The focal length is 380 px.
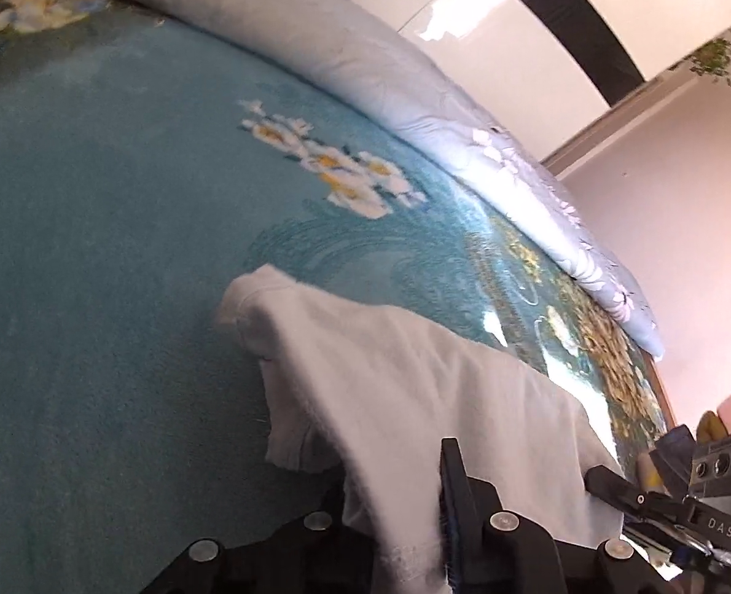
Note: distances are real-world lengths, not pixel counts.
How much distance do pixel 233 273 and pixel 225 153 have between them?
122 mm

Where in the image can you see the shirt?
[399,382]

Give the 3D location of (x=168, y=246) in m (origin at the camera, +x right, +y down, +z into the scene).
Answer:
(-0.108, -0.031, 0.187)

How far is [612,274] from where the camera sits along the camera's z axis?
2.676 ft

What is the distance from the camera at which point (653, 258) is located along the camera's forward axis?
6.883 feet

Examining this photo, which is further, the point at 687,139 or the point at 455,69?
the point at 687,139

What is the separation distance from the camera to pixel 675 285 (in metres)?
1.873

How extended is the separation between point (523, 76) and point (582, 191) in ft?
6.278

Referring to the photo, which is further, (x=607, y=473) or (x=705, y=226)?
(x=705, y=226)

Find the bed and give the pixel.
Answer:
(61, 346)

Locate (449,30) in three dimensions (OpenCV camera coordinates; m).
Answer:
(0.331, -1.229, 1.370)

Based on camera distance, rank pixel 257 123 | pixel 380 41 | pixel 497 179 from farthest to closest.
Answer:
pixel 380 41 → pixel 497 179 → pixel 257 123

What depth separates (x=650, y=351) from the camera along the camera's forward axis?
890 mm

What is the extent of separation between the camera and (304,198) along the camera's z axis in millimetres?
294

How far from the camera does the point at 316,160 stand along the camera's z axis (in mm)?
343

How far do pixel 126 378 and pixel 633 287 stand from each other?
4.005 feet

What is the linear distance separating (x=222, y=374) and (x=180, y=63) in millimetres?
344

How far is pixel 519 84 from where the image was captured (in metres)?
1.532

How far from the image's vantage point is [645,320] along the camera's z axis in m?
0.841
